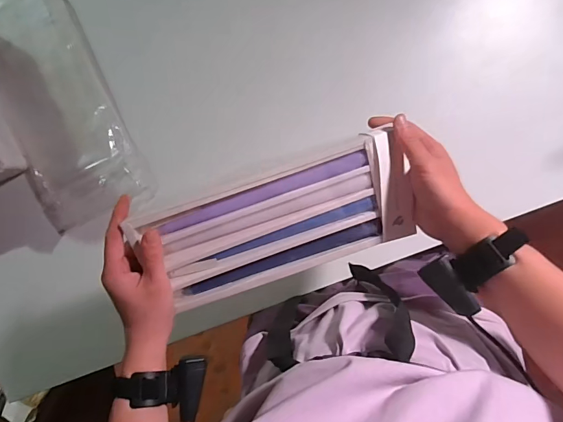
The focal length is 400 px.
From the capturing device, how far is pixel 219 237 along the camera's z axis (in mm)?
468

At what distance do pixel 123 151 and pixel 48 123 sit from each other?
5.63 inches

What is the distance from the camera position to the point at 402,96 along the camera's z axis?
827 mm

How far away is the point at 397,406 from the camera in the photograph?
31.9 centimetres

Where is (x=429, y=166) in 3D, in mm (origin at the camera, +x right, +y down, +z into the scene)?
(157, -46, 429)

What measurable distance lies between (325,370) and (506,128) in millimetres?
599

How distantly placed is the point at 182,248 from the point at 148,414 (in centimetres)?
18.3

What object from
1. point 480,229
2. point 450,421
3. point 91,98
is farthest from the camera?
point 91,98

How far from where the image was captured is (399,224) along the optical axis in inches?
19.13

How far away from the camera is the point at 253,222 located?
1.547ft

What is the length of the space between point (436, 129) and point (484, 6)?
216 millimetres

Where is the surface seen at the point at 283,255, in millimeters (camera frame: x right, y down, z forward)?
(2, 57, 492)

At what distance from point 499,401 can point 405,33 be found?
0.707m

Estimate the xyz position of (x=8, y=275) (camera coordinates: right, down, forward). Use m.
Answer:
(-0.523, 0.125, 0.746)

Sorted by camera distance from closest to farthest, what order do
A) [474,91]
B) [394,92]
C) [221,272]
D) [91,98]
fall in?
[221,272]
[91,98]
[474,91]
[394,92]

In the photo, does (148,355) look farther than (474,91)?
No

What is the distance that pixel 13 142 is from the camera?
2.178ft

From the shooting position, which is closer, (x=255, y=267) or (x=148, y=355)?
(x=148, y=355)

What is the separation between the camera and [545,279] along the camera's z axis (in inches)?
14.75

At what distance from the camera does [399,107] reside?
2.720ft

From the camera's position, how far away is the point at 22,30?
0.660 meters

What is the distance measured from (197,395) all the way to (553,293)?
383mm
